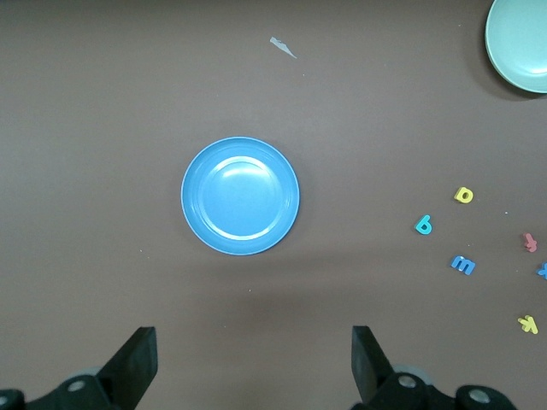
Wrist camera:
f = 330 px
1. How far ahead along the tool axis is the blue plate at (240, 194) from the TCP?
Approximately 410 mm
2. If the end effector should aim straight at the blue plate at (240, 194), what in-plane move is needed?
Left 51 mm / up 51 mm
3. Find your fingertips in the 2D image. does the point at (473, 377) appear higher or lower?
Lower
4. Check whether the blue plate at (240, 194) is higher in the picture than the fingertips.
Yes
